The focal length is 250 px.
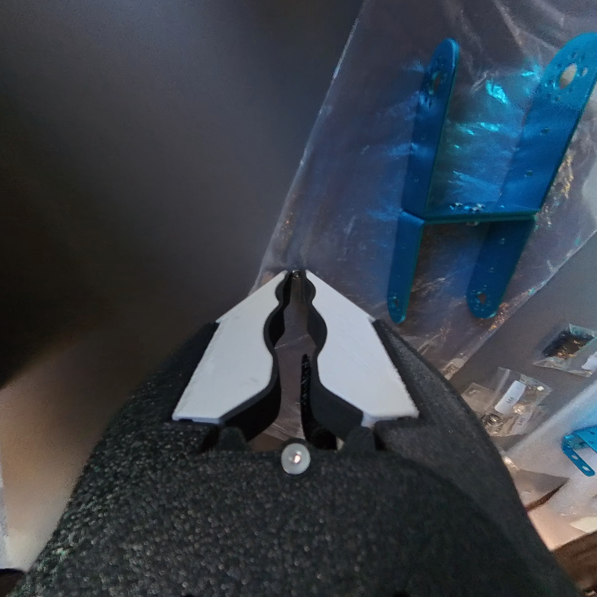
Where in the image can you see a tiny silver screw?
(296, 275)

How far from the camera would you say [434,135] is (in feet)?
0.349

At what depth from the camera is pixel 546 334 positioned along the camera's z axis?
18.6 centimetres

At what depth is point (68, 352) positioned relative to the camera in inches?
6.87

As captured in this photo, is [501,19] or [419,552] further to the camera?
[501,19]

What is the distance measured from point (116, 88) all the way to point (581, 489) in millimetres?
517

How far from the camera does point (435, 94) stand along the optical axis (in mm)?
104

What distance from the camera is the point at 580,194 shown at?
13.9 cm

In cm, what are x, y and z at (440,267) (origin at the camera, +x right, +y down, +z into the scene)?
(8.9, -1.9, 15.7)

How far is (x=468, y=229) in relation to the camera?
0.146m

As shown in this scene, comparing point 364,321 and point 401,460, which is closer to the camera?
point 401,460

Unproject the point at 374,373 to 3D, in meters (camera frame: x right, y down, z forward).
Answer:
(0.023, 0.022, 0.075)

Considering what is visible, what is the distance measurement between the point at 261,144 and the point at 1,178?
0.425ft

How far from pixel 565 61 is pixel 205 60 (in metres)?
0.150

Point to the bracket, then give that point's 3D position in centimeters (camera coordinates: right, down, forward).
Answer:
(530, 169), at (11.1, -6.2, 12.0)

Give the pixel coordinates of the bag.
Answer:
(323, 168)

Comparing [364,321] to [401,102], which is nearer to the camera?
[364,321]

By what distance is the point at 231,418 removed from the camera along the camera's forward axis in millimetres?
63

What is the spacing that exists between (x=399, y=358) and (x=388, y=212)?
0.092 meters

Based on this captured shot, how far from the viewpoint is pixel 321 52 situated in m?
0.107
